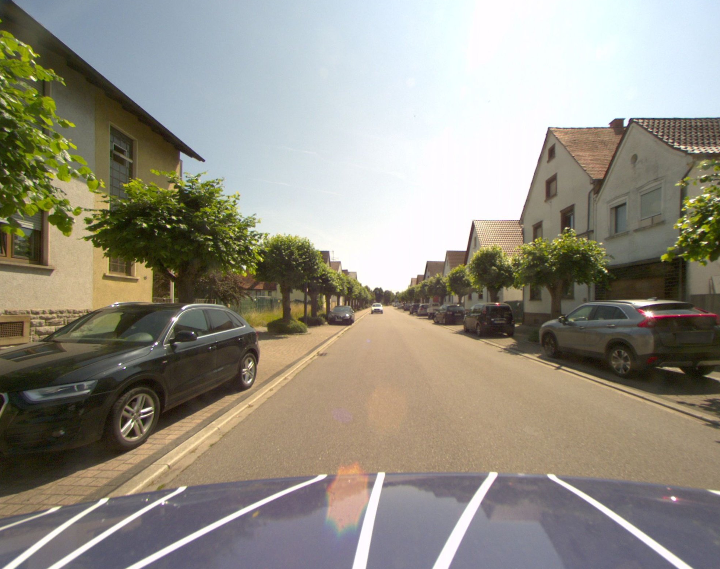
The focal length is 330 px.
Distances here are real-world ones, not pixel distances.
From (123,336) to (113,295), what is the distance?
5.96 metres

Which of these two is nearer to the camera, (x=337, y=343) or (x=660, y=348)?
(x=660, y=348)

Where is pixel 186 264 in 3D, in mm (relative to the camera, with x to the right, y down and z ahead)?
(-3860, -427, 7763)

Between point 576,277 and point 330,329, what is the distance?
14.2 metres

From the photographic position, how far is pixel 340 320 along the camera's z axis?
79.1 feet

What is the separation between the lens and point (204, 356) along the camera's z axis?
16.2 ft

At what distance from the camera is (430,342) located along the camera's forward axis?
45.3ft

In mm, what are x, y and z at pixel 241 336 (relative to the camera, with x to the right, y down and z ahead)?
(-2161, 971, 6203)

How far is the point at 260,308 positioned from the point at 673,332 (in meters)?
24.6

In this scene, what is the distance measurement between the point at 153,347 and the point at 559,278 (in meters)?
12.1

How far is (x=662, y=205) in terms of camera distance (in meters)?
11.6

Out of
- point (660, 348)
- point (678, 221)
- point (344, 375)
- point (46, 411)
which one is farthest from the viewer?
point (678, 221)

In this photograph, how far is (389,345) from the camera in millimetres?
12977

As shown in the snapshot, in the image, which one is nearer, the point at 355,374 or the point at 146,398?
the point at 146,398

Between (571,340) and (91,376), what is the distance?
9.48m

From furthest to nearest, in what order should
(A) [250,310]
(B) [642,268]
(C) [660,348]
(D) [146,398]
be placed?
(A) [250,310]
(B) [642,268]
(C) [660,348]
(D) [146,398]

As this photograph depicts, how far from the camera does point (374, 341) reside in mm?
14332

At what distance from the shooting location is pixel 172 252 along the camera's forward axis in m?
7.39

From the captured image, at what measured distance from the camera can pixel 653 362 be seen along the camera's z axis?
577 cm

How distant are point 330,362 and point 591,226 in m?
14.3

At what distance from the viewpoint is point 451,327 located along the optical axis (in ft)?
75.7

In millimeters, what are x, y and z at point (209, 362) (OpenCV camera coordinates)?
(-2237, 1178, 5054)

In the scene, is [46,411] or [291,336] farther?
[291,336]
